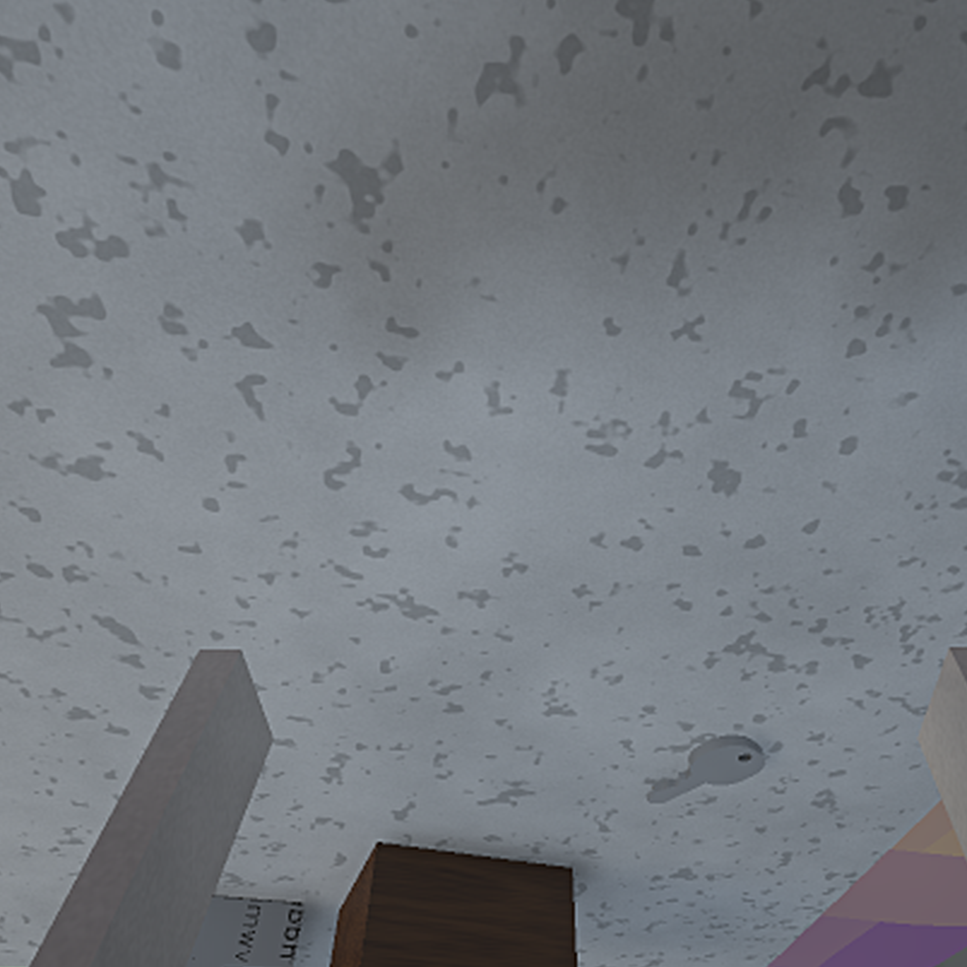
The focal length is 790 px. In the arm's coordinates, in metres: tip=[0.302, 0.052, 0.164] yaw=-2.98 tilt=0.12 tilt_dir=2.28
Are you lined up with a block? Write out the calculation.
Block: pixel (453, 946)
Spot straight below the gripper: (567, 371)
Offset right in the picture: about -0.042 m
Offset up in the picture: about -0.188 m
Picture right, in the arm's axes = (cos(yaw), sin(yaw)) = (cos(-2.98), sin(-2.98)) = (-0.987, -0.161)
Picture up, in the arm's axes = (-sin(yaw), cos(yaw)) = (0.161, -0.987)
Move = offset right * picture right + offset up * picture up = -0.042 * (-0.987, -0.161) + (-0.188) * (0.161, -0.987) = (0.011, 0.192) m
Goal = tip + move = (0.302, 0.052) + (0.011, 0.192) = (0.313, 0.244) m
Length of the move = sqrt(0.011^2 + 0.192^2) = 0.192 m
Lined up (within 0.02 m)? 0.192 >= 0.02, so no
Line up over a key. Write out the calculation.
Key: pixel (713, 766)
Spot straight below the gripper: (567, 371)
Offset right in the picture: about 0.039 m
Offset up in the picture: about -0.136 m
Picture right, in the arm's axes = (cos(yaw), sin(yaw)) = (cos(-2.98), sin(-2.98)) = (-0.987, -0.161)
Picture up, in the arm's axes = (-sin(yaw), cos(yaw)) = (0.161, -0.987)
Move = offset right * picture right + offset up * picture up = 0.039 * (-0.987, -0.161) + (-0.136) * (0.161, -0.987) = (-0.060, 0.128) m
Goal = tip + move = (0.302, 0.052) + (-0.060, 0.128) = (0.242, 0.180) m
Length of the move = sqrt((-0.060)^2 + 0.128^2) = 0.141 m
Lined up before the move (within 0.02 m)? 0.141 >= 0.02, so no
